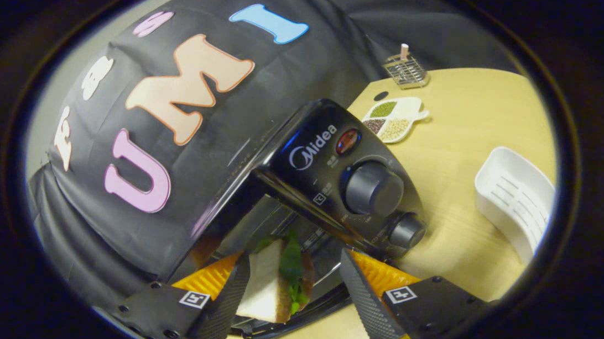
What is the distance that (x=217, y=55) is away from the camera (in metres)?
0.417

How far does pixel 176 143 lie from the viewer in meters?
0.466

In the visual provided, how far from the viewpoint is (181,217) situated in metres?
0.531

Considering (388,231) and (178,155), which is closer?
(388,231)

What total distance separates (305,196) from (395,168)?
0.073 m

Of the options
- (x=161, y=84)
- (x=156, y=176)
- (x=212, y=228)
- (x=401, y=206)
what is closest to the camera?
(x=212, y=228)

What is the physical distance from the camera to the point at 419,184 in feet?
0.699

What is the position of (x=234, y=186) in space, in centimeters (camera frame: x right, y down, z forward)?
(-3.5, 1.0, 8.9)

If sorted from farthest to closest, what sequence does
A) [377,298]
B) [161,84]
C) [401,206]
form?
[161,84] → [401,206] → [377,298]

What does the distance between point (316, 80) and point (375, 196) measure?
56.8 centimetres

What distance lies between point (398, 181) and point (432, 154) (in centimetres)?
19.0

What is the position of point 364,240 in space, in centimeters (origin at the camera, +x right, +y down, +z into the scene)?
(4.8, 6.2, 12.2)

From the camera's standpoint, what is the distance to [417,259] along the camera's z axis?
145 mm

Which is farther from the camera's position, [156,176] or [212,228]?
[156,176]

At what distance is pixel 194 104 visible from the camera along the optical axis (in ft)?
1.473

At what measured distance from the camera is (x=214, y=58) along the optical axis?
418 millimetres

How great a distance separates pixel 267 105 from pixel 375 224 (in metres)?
0.508

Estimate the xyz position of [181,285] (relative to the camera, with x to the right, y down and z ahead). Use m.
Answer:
(-0.065, 0.071, 0.061)

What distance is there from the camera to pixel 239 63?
1.473ft

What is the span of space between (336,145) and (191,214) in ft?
2.092

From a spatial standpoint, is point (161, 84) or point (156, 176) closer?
point (161, 84)

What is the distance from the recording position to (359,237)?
0.392 feet

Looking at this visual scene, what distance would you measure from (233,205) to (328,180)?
54 millimetres
